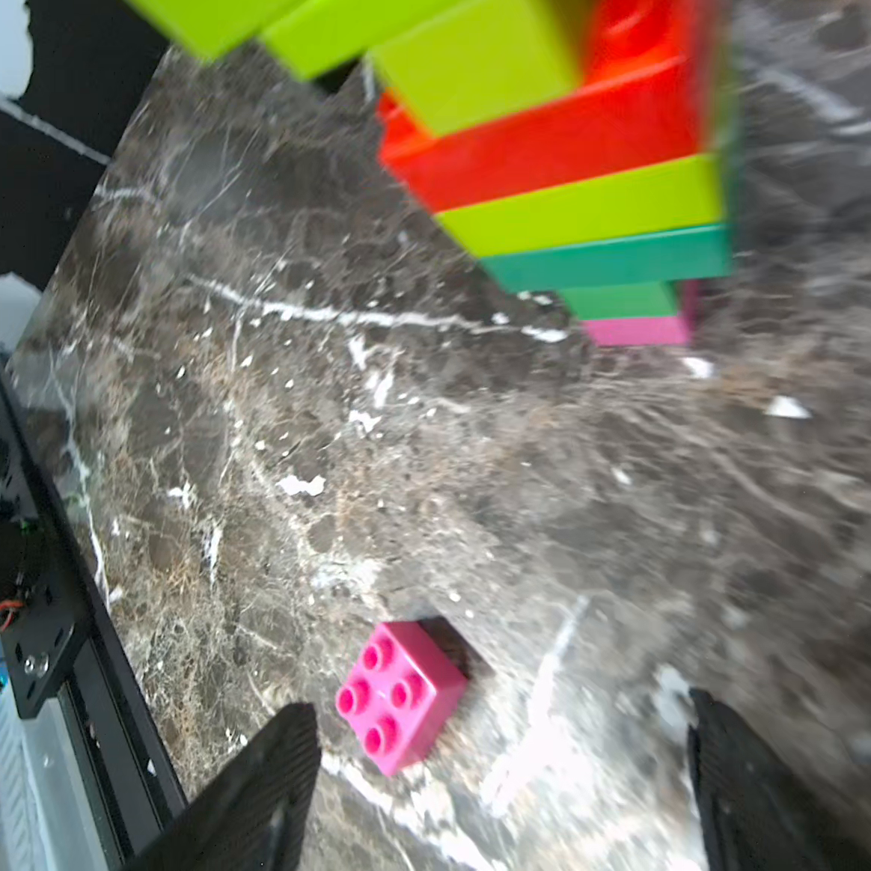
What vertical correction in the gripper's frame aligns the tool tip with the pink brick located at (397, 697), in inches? The up/down move of the end effector in its own frame that lines it up with the pink brick located at (397, 697) is 2.3 in down.
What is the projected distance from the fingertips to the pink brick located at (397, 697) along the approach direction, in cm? Around 4.9 cm to go.
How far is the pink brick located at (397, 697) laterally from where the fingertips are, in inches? Should be 1.3 in left.
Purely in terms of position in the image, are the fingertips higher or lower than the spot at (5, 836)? In the image, the fingertips appear higher than the spot at (5, 836).
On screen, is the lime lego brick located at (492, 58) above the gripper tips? Yes.
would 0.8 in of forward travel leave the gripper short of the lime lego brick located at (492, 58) Yes.
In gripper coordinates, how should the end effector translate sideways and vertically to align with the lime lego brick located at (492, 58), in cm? The gripper should go 0.2 cm left and 10.2 cm up.
